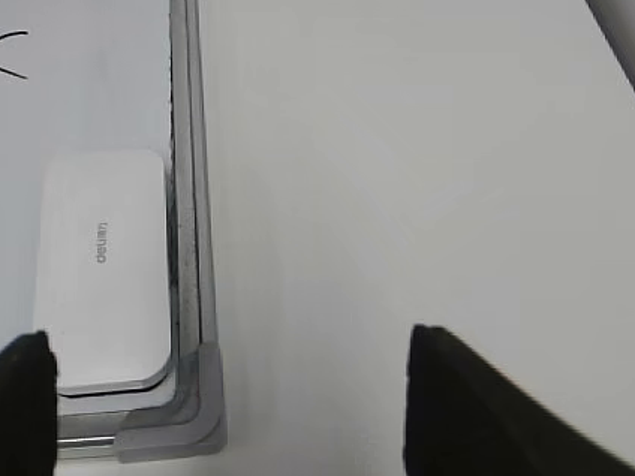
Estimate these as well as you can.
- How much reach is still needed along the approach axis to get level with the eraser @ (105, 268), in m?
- 0.210 m
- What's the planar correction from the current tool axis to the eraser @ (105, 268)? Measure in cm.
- 5.5 cm to the left, 8.9 cm down
